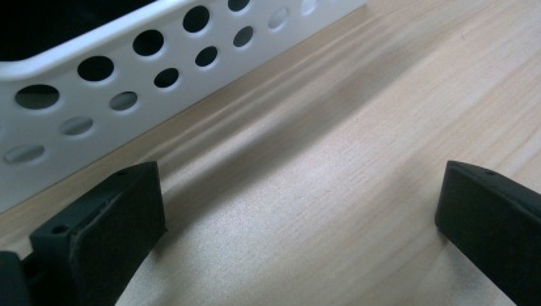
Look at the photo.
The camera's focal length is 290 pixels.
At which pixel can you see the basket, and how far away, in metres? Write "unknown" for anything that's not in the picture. (92,80), 0.075 metres
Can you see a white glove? No.
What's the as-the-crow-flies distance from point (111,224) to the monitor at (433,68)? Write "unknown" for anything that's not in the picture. unknown
